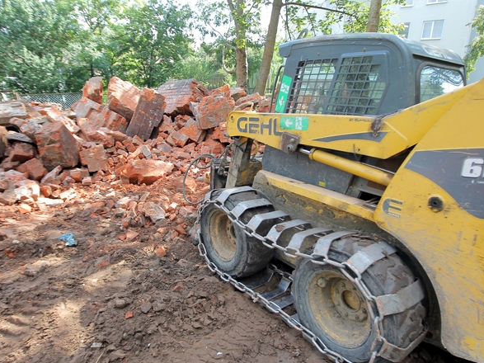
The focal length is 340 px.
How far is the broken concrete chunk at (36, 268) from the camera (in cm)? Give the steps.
Edges: (24, 274), (49, 262)
Actual span ≈ 30.4 cm
Apparent span = sqrt((49 - 24)^2 + (274 - 262)^2) = 28 px
Distance from the camera = focal length * actual span / apparent span = 340 * 30.4 / 28 = 369.1 cm
